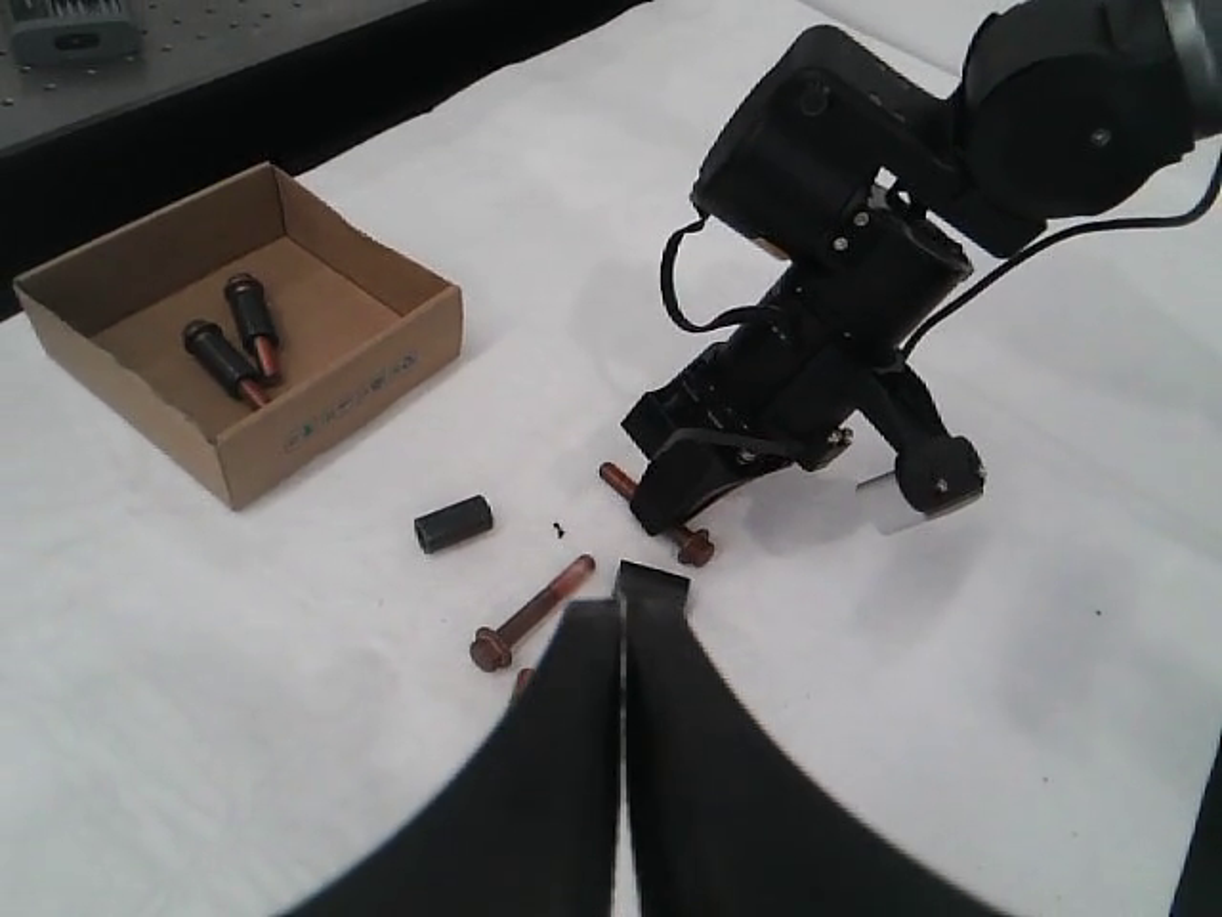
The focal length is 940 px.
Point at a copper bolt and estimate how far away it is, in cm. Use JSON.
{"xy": [493, 644], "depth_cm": 39.4}
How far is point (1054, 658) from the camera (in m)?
0.444
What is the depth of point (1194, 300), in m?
0.641
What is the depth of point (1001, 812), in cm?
39.3
